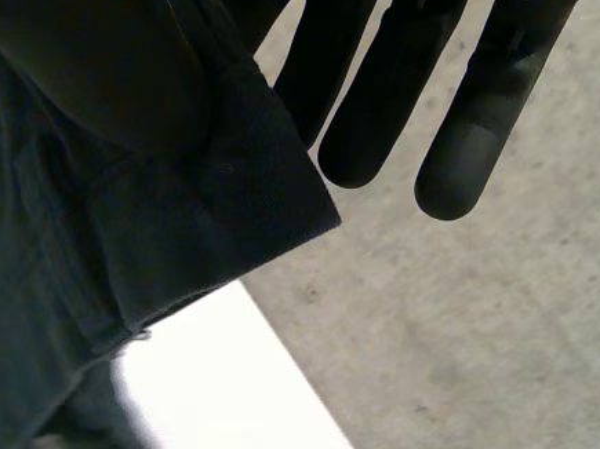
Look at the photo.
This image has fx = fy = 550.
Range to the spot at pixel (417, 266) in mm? It's roughly 703 mm from the lens.
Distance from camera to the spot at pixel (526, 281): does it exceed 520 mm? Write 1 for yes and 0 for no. 1
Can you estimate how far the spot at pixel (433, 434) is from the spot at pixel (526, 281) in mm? Looks like 226 mm.
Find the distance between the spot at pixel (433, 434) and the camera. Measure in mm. About 704 mm.
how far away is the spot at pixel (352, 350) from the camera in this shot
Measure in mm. 733 mm from the camera.
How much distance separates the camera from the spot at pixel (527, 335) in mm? Somewhere near 666 mm.
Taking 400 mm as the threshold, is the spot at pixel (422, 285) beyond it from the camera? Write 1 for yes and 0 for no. 1
